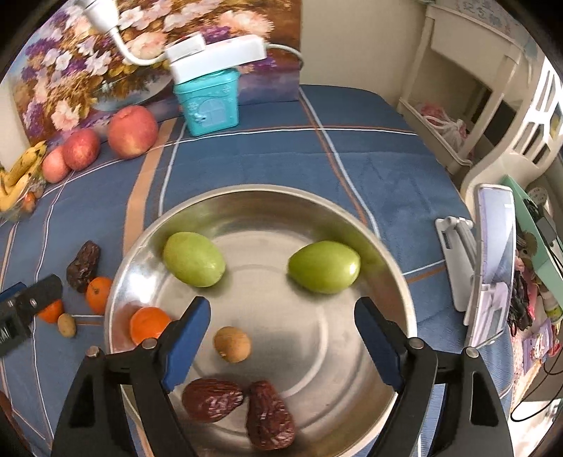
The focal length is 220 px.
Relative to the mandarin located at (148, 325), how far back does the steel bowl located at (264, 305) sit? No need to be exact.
40 mm
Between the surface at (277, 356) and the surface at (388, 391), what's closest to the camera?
The surface at (388, 391)
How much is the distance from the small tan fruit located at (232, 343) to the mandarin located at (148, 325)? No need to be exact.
63 mm
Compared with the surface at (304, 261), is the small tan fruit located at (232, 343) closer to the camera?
Yes
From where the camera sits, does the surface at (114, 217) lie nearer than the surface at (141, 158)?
Yes
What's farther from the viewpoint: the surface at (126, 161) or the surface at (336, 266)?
The surface at (126, 161)
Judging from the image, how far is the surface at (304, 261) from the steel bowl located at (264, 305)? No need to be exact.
47 mm
